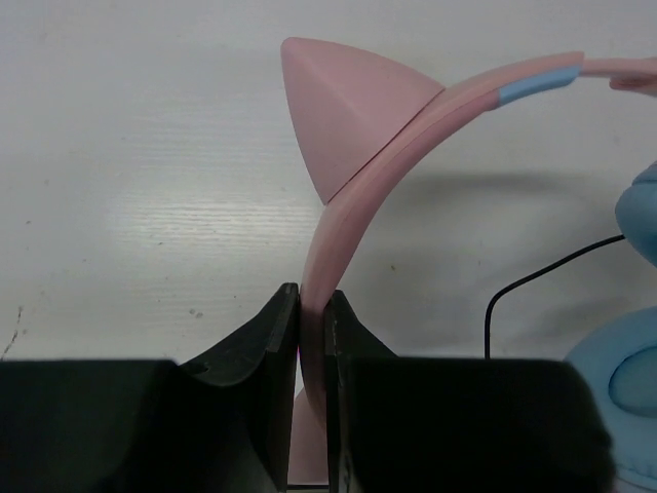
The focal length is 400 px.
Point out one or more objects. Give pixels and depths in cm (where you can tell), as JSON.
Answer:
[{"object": "white table", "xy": [123, 205], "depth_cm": 26.5}, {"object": "thin black cable", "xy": [489, 313]}, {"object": "light-blue ear cup", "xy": [631, 385], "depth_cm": 15.7}, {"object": "headphones", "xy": [354, 113], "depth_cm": 11.3}]

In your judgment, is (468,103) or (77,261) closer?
(468,103)

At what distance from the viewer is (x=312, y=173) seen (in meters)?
0.132

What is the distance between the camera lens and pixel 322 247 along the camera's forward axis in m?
0.122

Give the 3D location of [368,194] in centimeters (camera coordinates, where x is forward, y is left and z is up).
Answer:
(11.3, -1.1, 1.6)

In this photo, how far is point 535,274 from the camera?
26.7 centimetres

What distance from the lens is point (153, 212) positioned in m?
0.265

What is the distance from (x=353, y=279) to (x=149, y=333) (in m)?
0.140

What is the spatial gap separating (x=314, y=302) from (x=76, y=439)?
9.6cm

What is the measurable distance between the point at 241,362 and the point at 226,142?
21.5cm

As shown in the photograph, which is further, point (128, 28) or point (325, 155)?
point (128, 28)

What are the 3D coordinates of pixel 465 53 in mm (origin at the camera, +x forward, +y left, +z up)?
(267, -92, 131)

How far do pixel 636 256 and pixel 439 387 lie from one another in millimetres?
309

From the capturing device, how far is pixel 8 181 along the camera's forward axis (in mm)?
264

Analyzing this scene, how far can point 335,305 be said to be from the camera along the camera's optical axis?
119 millimetres

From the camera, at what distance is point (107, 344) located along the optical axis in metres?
0.265

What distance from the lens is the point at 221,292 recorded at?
0.266 meters
